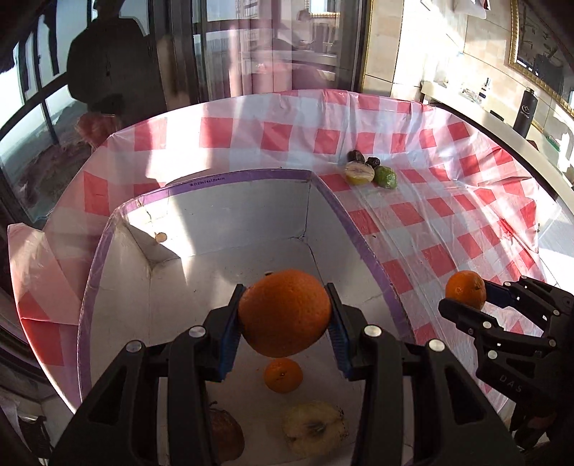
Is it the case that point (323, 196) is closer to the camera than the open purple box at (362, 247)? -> No.
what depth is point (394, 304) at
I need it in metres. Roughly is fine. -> Estimated at 0.15 metres.
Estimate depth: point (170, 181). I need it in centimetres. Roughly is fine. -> About 33 centimetres.
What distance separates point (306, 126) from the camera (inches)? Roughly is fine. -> About 15 inches from the camera.
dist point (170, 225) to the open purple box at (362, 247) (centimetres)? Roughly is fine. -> About 23 centimetres apart.
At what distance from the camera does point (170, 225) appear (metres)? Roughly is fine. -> About 0.26 metres from the camera.
